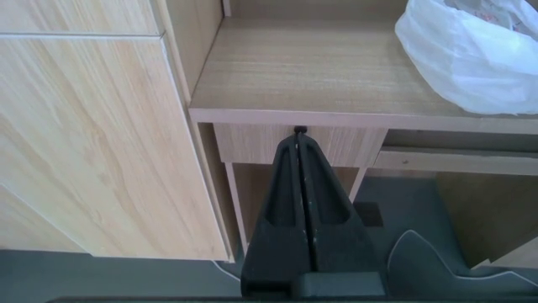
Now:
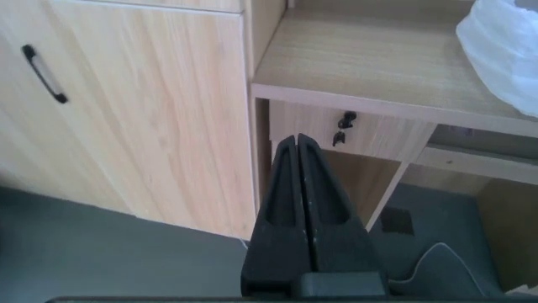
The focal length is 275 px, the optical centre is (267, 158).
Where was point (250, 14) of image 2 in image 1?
[172, 35]
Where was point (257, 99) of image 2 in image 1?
[200, 124]
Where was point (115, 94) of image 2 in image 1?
[34, 135]
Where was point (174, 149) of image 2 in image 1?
[118, 184]
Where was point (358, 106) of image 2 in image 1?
[307, 120]
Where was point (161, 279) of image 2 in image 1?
out of view
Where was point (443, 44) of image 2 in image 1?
[385, 42]
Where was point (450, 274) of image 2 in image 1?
[421, 260]
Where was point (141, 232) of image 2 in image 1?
[101, 271]
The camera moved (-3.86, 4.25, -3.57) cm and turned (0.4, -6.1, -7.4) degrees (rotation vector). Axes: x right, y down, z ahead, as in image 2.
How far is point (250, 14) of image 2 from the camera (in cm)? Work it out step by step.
Match in image 1: (172, 35)
Lens distortion: small
With the camera's turn undone = (172, 35) rotated by (-0.4, 6.1, 7.4) degrees = (220, 32)
Parallax in x = 220 − 250 = -30 px
Pixels from centre = 220 − 267 = -47 px
Depth = (focal length × move right − pixels from centre × move ahead) ÷ parallax = (275 × (-3.86) − (-47) × (-3.57)) ÷ (-30) = (-1061.5 − 167.79) ÷ (-30) = -1229.29 ÷ (-30) = 41.0 cm
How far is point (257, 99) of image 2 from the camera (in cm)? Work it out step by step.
Match in image 1: (200, 124)
Lens distortion: small
With the camera's turn undone = (200, 124) rotated by (-0.4, 6.1, 7.4) degrees = (235, 120)
Parallax in x = 235 − 257 = -22 px
Pixels from centre = 235 − 267 = -32 px
Depth = (focal length × move right − pixels from centre × move ahead) ÷ parallax = (275 × (-3.86) − (-32) × (-3.57)) ÷ (-22) = (-1061.5 − 114.24) ÷ (-22) = -1175.74 ÷ (-22) = 53.4 cm
